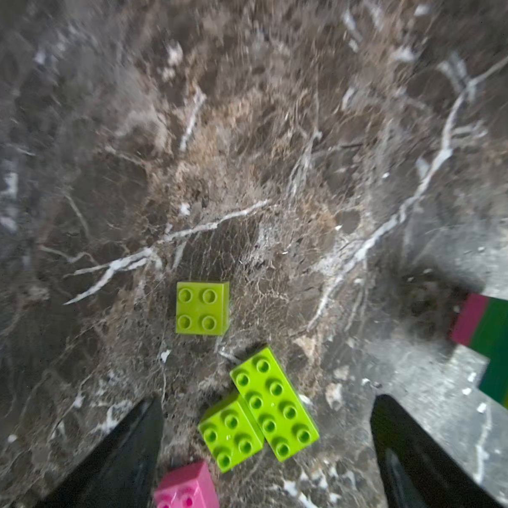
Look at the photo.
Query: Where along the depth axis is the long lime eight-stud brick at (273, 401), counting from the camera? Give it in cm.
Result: Estimated at 18.9 cm.
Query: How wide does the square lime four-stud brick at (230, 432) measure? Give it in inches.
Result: I'd say 1.2 in.
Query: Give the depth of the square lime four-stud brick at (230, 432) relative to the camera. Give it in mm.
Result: The square lime four-stud brick at (230, 432) sits about 182 mm away.
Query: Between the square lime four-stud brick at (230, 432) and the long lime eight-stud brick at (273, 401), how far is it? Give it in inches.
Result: My estimate is 1.3 in.
